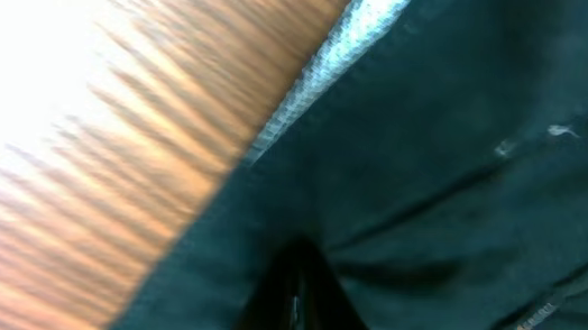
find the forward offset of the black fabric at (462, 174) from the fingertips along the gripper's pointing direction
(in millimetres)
15
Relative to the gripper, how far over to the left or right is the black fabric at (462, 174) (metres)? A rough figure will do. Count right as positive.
0.05
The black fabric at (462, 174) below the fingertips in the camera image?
no
